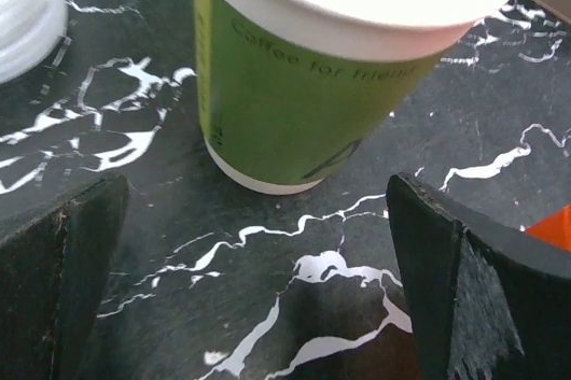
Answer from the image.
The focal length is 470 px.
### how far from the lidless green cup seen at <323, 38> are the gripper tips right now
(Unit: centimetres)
about 6.4 cm

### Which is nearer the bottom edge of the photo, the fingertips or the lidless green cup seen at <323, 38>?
the fingertips

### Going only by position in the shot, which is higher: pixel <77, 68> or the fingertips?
pixel <77, 68>

